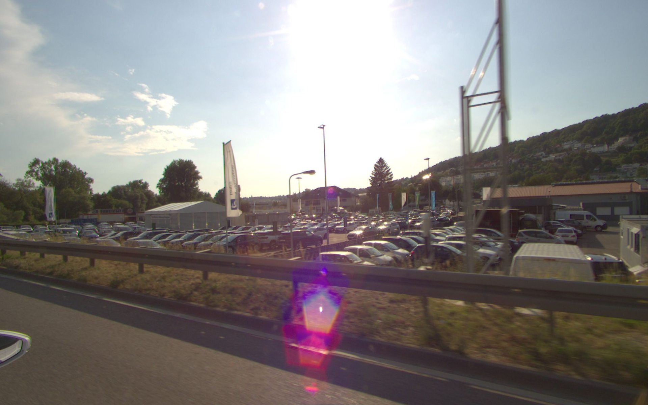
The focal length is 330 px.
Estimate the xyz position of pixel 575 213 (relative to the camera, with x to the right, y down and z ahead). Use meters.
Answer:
(32.13, 0.60, 42.34)

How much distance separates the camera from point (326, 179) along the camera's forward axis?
92.4ft

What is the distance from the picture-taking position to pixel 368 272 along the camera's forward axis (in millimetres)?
17776

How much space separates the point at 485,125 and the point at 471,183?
3.00 feet

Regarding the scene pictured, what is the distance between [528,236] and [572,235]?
554cm

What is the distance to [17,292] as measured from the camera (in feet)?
20.7

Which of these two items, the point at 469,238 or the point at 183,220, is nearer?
the point at 469,238

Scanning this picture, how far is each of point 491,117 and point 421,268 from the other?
315cm

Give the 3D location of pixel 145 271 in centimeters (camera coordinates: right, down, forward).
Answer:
(-389, 133, 723)

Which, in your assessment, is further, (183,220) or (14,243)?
(183,220)

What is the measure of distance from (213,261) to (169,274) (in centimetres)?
182

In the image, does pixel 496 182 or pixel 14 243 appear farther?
pixel 14 243

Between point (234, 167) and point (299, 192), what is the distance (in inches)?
1997

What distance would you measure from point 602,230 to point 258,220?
157ft

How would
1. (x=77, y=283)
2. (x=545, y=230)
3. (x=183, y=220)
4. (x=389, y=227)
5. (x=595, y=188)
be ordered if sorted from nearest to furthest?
(x=77, y=283), (x=545, y=230), (x=389, y=227), (x=183, y=220), (x=595, y=188)

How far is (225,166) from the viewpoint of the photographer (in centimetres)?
1912

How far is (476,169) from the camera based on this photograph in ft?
15.7

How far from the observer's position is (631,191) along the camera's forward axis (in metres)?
70.0

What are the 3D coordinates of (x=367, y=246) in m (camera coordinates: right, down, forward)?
(2.84, 2.39, 21.68)

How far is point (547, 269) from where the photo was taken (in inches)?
360

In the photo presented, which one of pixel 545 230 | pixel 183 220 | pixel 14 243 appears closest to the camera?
pixel 14 243

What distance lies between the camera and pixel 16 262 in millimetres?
8965

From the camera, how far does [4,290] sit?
6.53 m
